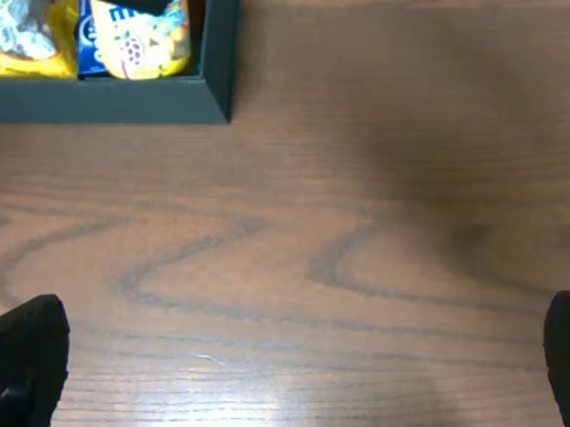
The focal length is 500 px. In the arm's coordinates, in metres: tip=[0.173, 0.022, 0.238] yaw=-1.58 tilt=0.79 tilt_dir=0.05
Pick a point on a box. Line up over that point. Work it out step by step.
Box: at (187, 98)
Going straight down, the gripper lands at: (322, 335)
Offset right in the image ≈ -0.088 m
Offset up in the image ≈ 0.149 m
Image right, in the arm's axes = (cos(yaw), sin(yaw)) = (cos(-1.58), sin(-1.58)) = (-0.009, -1.000)
Image up, in the arm's axes = (-sin(yaw), cos(yaw)) = (1.000, -0.009)
Move = offset right · image right + offset up · image up = -0.088 · (-0.009, -1.000) + 0.149 · (1.000, -0.009) = (0.150, 0.087) m
New position = tip + move = (0.173, 0.022) + (0.150, 0.087) = (0.323, 0.109) m
Distance to move = √(0.150² + 0.087²) = 0.173 m
Lined up to begin with (within 0.02 m)? 0.173 ≥ 0.02, so no
